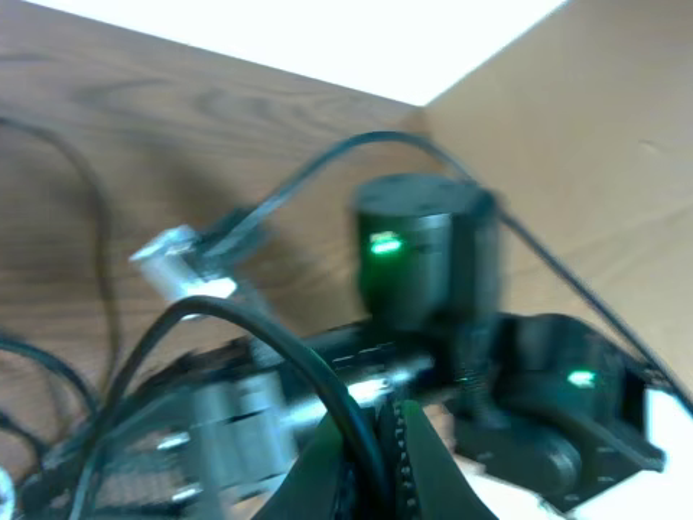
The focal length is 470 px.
- Is the point at (583, 490) less than 11 centimetres from the camera?
= No
- Say which is more distant from the camera: the point at (371, 107) or the point at (397, 208).
= point at (371, 107)
- What distance separates the point at (596, 213) from the camera in centimeters? Digits only.
= 81.2
- Which is closest to the camera between the point at (595, 246) and the point at (201, 422)?
= point at (201, 422)
